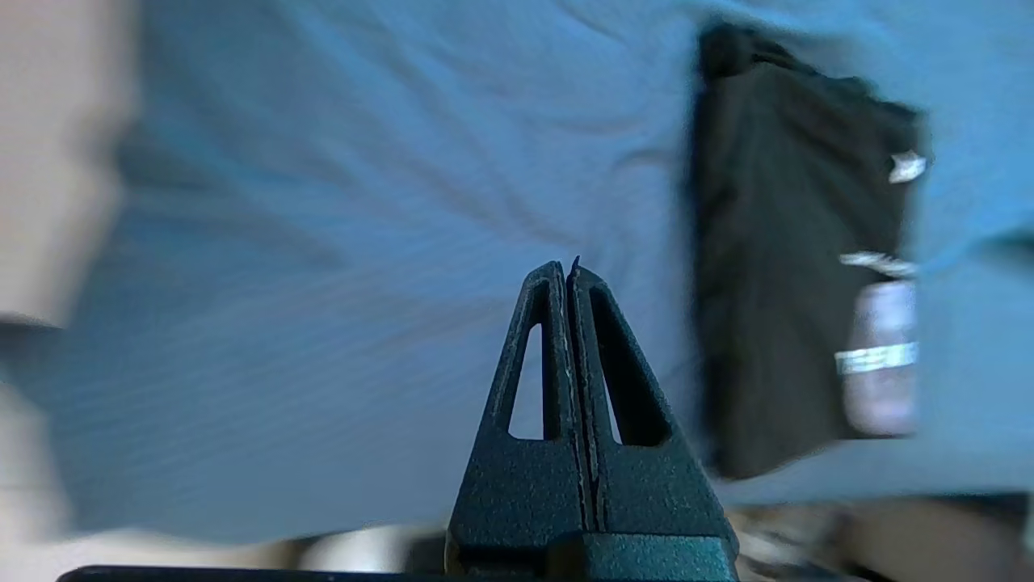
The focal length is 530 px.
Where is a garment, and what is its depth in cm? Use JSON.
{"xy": [792, 267], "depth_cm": 39.2}
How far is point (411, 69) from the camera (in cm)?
26.5
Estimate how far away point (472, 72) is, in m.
0.28
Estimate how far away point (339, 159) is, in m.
0.25
